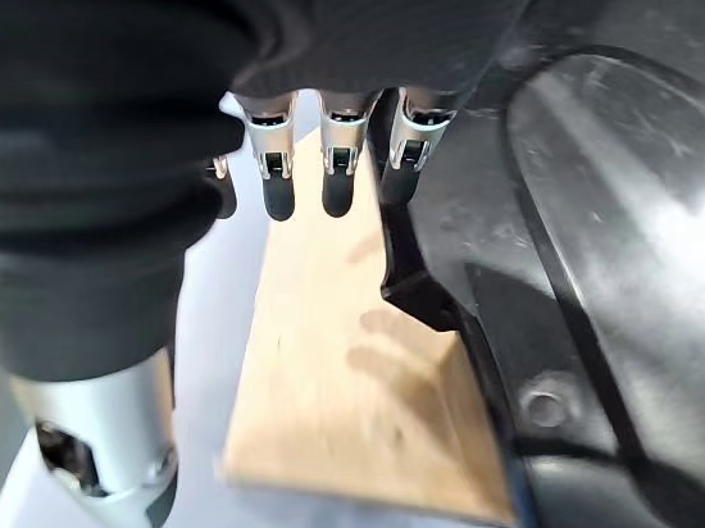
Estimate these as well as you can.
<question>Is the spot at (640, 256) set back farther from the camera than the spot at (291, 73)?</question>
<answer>yes</answer>
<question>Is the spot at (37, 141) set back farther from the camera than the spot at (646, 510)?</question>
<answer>no</answer>
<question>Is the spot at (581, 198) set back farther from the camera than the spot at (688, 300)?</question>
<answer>yes</answer>
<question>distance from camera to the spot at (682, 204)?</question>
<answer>159 millimeters</answer>
